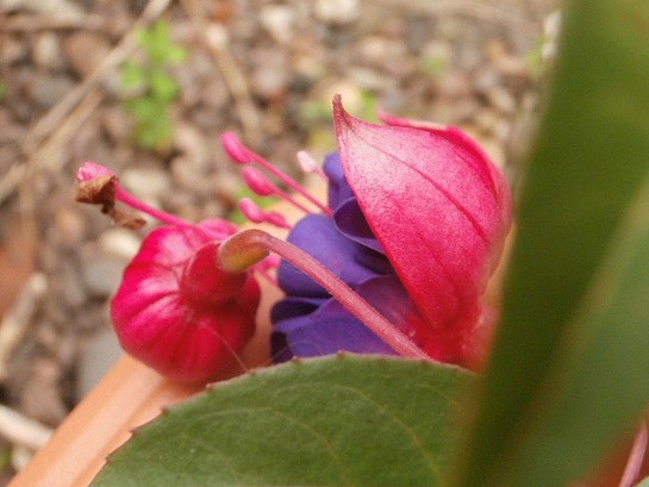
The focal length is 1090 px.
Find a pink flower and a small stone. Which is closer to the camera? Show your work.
Pink flower: pixel (431, 219), depth ~ 14.2 cm
Small stone: pixel (97, 361), depth ~ 29.3 cm
Depths: 14.2 < 29.3
Answer: pink flower
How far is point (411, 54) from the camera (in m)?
0.395
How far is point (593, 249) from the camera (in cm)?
8.4
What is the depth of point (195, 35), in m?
0.378
